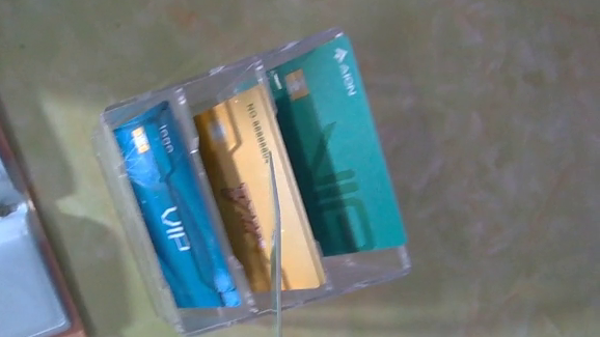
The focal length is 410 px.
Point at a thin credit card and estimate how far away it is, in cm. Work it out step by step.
Pixel: (162, 174)
Edge pixels: (141, 115), (209, 306)
Size in the image = √((209 - 141)² + (306 - 115)²) = 203 px
True size ≈ 9.1 cm
Distance = focal length × true size / size in the image = 410 × 9.1 / 203 = 18.4 cm
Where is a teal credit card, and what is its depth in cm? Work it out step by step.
Pixel: (324, 113)
Edge pixels: (306, 54), (365, 250)
Size in the image = √((365 - 306)² + (250 - 54)²) = 205 px
True size ≈ 8.4 cm
Distance = focal length × true size / size in the image = 410 × 8.4 / 205 = 16.8 cm
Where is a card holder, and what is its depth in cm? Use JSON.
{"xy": [7, 315], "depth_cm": 19.6}
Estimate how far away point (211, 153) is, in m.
0.18
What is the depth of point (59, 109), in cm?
20.3
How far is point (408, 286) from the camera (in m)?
0.24
